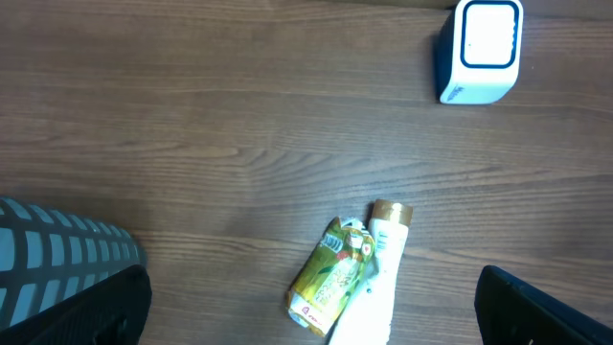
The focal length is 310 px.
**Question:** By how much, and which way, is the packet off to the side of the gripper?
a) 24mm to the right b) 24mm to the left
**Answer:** a

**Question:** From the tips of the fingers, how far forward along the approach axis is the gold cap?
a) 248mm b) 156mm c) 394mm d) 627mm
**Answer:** a

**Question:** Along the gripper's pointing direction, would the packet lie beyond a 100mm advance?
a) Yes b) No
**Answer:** a

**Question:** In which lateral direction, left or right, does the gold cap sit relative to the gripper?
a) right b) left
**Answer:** a

